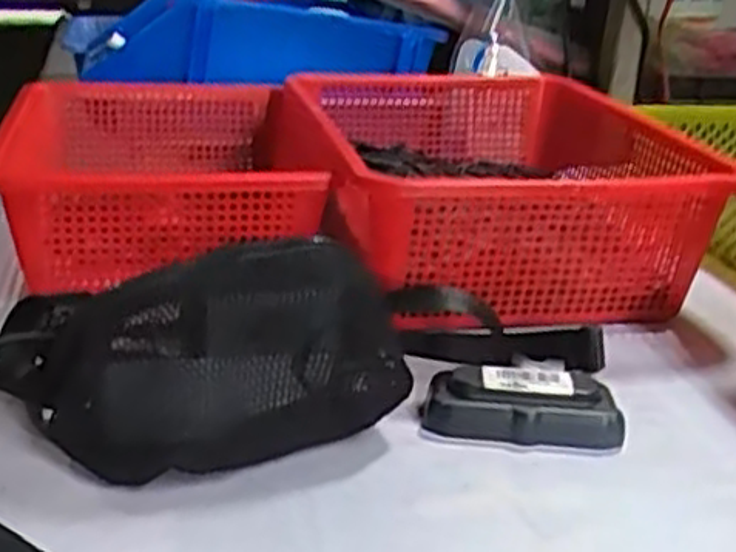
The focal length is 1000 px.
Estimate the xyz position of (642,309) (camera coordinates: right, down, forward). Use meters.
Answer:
(0.200, 0.024, 0.738)

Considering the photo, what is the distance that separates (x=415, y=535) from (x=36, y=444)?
0.674 feet

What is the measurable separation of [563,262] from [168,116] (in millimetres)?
406

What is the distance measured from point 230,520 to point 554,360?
9.27 inches

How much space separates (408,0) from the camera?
0.983 m

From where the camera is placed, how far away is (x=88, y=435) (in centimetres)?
53.1

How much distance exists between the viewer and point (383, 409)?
1.780 ft

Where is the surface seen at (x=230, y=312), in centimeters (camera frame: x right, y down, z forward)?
(-6.7, 1.8, 48.8)

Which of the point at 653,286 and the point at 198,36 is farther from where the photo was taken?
the point at 198,36

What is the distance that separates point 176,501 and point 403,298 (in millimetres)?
171

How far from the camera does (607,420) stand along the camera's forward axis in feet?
1.853

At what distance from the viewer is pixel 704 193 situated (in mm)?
708

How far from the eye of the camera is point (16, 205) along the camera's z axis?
64.0cm

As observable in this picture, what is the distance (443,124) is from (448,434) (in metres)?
0.442

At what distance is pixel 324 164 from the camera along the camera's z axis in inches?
26.39

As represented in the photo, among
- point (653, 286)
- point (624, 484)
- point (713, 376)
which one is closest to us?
point (624, 484)

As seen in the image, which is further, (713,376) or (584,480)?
(713,376)

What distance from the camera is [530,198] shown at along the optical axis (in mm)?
661

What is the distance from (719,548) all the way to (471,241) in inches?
10.24

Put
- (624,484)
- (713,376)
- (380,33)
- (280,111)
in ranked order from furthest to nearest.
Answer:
(380,33) > (280,111) > (713,376) > (624,484)

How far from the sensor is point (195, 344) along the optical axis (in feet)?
1.634

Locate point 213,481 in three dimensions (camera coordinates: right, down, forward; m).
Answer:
(-0.077, 0.103, 0.499)

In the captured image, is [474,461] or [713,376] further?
[713,376]
